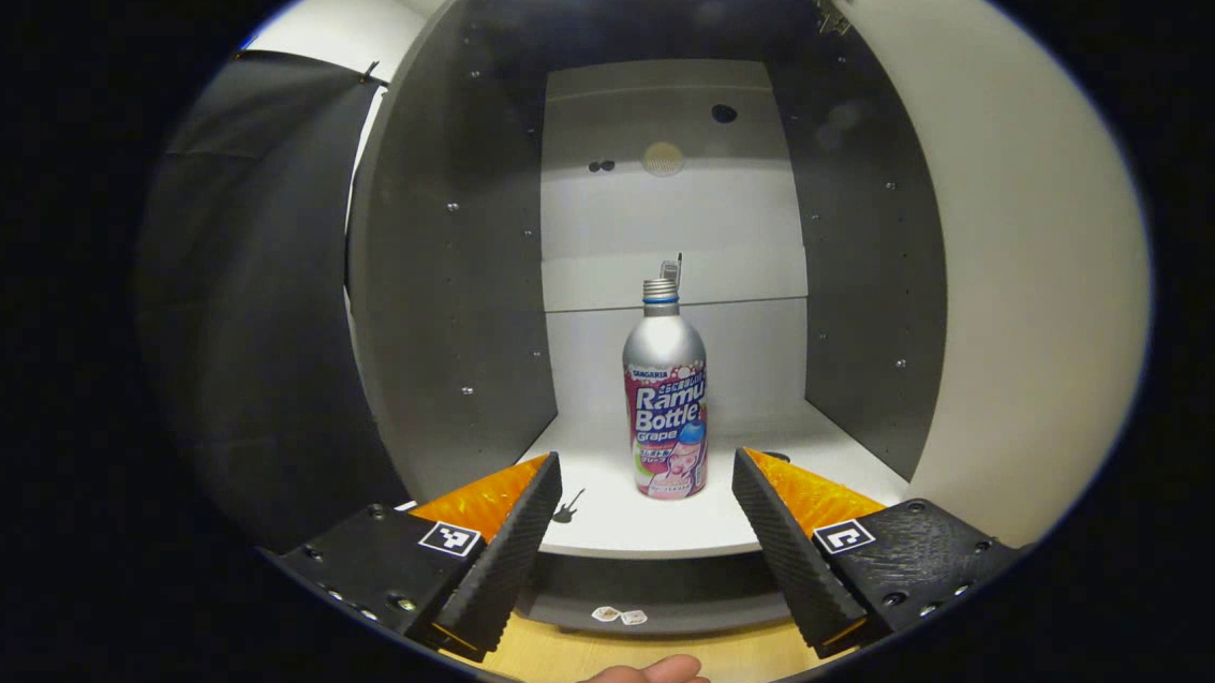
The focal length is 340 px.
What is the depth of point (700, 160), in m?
0.398
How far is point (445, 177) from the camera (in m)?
0.201
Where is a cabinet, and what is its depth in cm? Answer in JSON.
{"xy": [453, 238], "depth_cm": 21.9}
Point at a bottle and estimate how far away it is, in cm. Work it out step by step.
Pixel: (665, 398)
Endpoints: (624, 385), (707, 377)
Size in the image = sqrt((707 - 624)^2 + (385 - 377)^2) = 83 px
Real size ≈ 5.7 cm
Depth = focal length * real size / size in the image = 340 * 5.7 / 83 = 23.3 cm
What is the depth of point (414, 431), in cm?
15.6
